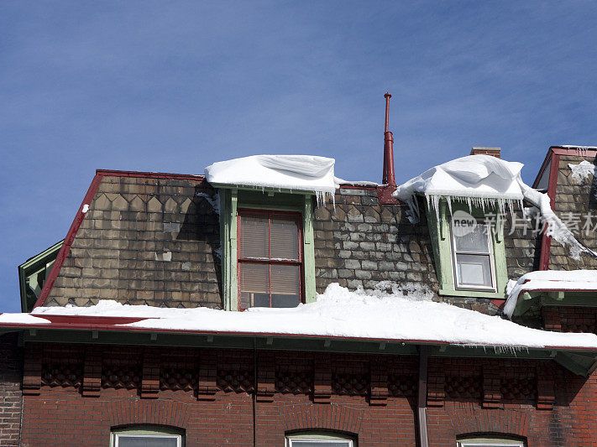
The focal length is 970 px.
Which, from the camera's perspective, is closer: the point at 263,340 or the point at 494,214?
the point at 263,340

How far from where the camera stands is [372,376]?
13566 millimetres

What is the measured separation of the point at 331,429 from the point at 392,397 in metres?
1.03

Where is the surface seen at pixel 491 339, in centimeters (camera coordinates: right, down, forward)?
(267, 160, 1337)

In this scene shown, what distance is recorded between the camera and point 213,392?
43.2ft

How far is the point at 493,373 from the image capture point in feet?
45.6

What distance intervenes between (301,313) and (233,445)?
7.05 feet

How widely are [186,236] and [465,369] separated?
462 centimetres

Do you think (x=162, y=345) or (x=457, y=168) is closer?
(x=162, y=345)

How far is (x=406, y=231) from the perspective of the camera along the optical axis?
15.6m

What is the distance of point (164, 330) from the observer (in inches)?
499

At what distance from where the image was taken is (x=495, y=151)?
18.5 meters

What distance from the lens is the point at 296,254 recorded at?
15.0 m

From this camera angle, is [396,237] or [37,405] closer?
[37,405]

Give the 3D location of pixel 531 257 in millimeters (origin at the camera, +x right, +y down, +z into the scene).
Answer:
(3744, 554, 15564)

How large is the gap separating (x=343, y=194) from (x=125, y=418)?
532cm

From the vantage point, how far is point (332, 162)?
15.5 m

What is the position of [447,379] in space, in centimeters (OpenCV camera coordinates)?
(213, 223, 1380)

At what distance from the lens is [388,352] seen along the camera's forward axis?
13698mm

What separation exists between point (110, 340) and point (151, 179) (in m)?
3.36

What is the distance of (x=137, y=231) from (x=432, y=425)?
5256 millimetres
